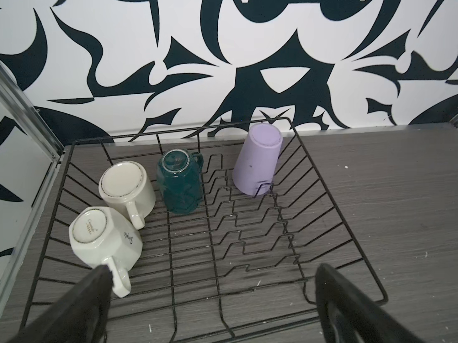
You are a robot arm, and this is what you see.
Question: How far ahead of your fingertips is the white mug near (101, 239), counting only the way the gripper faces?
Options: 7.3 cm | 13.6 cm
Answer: 13.6 cm

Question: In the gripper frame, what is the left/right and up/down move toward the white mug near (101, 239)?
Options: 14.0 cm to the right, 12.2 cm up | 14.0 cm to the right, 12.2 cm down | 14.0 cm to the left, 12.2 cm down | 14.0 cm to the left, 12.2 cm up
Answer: 14.0 cm to the left, 12.2 cm down

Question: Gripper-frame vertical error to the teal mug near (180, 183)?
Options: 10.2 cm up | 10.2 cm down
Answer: 10.2 cm down

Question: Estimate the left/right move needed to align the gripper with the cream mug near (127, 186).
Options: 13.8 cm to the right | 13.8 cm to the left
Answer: 13.8 cm to the left

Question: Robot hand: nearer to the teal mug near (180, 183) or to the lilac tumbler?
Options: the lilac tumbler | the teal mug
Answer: the teal mug

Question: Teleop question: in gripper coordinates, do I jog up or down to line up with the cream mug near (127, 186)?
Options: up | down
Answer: down

